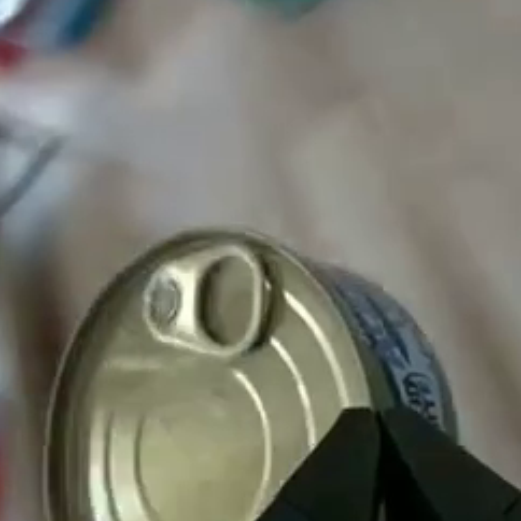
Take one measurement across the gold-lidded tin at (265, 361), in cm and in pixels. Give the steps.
Physical size: about 8.0 cm
Opposite edges: (43, 481), (388, 295)
Apparent size = sqrt((388 - 43)^2 + (481 - 295)^2) = 392 px
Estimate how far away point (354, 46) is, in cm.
25.9
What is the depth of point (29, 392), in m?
0.32
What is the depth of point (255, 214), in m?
0.28
